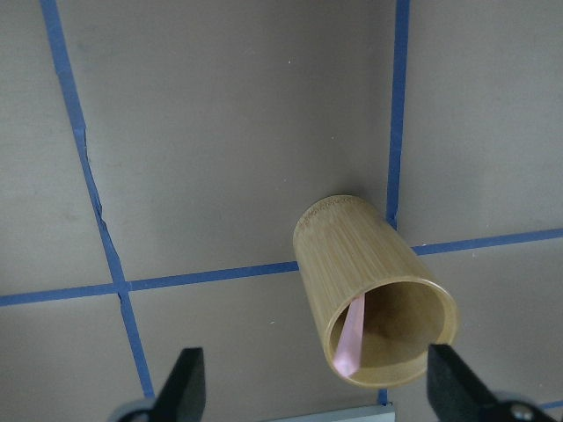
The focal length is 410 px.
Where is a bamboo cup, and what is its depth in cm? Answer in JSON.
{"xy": [350, 254], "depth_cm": 25.8}
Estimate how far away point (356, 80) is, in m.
0.303
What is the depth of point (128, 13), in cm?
26.8
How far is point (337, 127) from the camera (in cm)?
31.5
